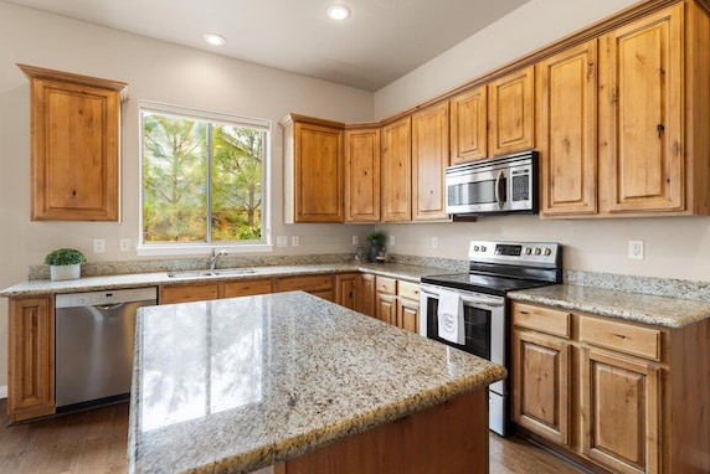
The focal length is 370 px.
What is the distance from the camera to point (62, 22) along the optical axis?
3.14m

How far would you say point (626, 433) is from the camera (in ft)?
5.98

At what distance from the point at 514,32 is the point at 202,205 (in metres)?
3.29

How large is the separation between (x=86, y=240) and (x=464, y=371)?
11.2ft

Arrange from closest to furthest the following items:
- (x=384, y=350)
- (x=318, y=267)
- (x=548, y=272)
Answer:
(x=384, y=350), (x=548, y=272), (x=318, y=267)

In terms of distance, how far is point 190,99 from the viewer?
3.67 metres

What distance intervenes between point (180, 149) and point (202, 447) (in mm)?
3650

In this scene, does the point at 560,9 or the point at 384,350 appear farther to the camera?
the point at 560,9

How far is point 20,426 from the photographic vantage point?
2.52m

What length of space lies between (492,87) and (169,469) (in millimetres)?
3065

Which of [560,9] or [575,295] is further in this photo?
[560,9]

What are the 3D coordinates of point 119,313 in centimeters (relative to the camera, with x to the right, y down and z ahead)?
(-177, 58, 279)

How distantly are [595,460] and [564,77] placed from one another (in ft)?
7.39

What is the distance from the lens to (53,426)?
8.29ft

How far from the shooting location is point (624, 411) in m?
1.83

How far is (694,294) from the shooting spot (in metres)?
2.06

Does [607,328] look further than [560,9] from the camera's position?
No

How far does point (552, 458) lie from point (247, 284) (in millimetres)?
2560

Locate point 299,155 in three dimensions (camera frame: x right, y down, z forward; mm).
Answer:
(-587, -858, 3953)

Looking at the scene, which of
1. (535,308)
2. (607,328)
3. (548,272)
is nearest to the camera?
(607,328)

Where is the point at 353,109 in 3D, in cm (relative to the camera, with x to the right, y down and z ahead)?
(-3, -159, 469)

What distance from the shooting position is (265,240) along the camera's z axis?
4.16m

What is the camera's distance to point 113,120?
2.99 m
